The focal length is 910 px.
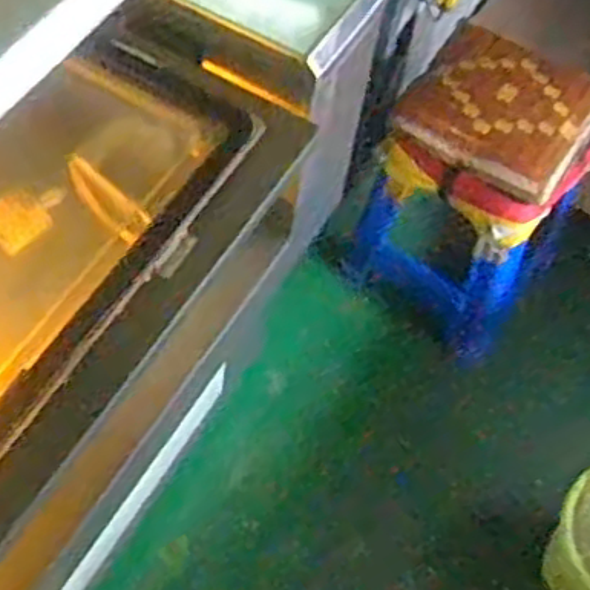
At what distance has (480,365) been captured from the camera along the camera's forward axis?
199.0 centimetres

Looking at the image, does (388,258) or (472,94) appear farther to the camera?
(388,258)

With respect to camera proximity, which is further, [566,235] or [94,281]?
[566,235]

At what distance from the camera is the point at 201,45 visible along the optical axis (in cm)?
94.9

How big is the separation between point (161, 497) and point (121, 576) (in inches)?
5.90

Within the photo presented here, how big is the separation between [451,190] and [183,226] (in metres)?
0.93

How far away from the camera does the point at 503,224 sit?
166.5 centimetres

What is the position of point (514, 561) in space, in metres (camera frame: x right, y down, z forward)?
(0.427, 0.523, 1.828)

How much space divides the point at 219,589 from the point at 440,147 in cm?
87.6

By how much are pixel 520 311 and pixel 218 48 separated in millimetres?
1111

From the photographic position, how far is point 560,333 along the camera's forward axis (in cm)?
182.7

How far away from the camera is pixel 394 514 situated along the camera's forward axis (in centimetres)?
193.6

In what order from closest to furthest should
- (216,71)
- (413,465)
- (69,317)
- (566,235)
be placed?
(69,317)
(216,71)
(566,235)
(413,465)

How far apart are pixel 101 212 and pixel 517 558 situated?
3.899ft

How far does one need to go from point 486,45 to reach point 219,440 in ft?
2.85

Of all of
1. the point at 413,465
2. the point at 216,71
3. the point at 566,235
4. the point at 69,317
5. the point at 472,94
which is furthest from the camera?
the point at 413,465

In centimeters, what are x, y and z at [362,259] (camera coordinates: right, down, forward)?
(13.6, -7.3, 187.6)

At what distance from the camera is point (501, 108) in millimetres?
1565

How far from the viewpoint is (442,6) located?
160.6 cm

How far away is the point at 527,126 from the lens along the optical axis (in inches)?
61.63

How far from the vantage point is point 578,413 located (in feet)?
6.34

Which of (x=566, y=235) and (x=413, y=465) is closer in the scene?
(x=566, y=235)

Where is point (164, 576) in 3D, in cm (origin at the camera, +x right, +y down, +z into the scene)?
(-22.5, 48.3, 156.6)
